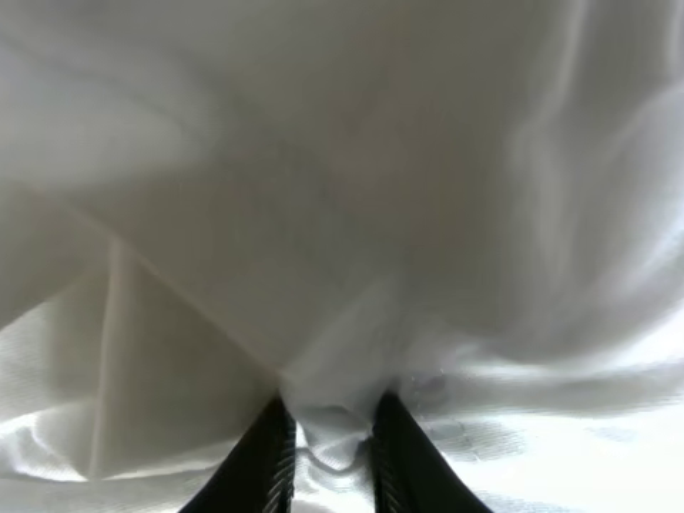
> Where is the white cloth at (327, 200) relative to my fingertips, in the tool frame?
right 0.2 cm; up 4.5 cm; forward 0.9 cm
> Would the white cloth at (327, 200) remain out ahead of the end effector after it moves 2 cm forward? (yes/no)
no
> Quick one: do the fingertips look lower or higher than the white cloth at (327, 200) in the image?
lower
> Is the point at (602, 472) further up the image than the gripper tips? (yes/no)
no
